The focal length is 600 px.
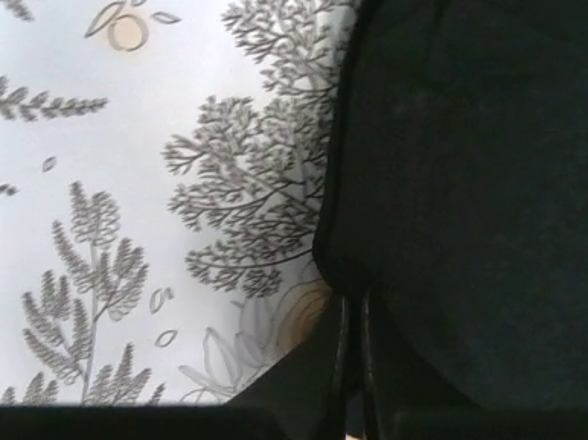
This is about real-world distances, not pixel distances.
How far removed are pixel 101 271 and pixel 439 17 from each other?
0.10m

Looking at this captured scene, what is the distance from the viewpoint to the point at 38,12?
128 millimetres

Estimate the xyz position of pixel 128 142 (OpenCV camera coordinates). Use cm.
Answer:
(-3.6, -1.7, 13.7)

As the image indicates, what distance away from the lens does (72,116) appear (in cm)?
13.4

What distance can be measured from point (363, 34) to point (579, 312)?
0.09m

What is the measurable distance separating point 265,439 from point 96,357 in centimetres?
12.3

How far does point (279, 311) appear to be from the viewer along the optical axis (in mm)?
152

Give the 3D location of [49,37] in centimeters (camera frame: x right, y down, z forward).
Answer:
(-5.0, -3.8, 13.0)

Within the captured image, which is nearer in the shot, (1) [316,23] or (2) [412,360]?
(2) [412,360]

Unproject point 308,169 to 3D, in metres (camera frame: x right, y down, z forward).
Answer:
(0.004, -0.012, 0.142)

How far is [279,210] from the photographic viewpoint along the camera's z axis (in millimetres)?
144

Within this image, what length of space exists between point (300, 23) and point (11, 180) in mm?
72

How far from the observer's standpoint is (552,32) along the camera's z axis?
0.442ft

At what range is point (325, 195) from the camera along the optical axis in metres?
0.14

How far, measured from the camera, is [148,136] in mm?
137

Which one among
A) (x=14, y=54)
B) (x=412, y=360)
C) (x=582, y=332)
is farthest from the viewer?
(x=582, y=332)

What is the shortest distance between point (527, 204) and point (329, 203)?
0.164 ft

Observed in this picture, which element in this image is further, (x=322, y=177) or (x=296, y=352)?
(x=322, y=177)

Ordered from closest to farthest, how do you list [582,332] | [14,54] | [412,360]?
[412,360] → [14,54] → [582,332]

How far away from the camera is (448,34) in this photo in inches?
5.22

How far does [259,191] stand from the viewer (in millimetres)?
142

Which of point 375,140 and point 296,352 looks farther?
point 375,140
